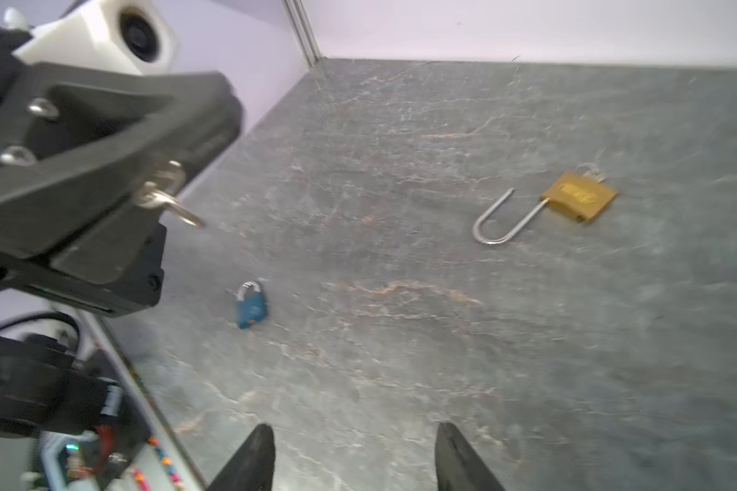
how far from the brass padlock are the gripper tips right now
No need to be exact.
Looks like 363 mm.
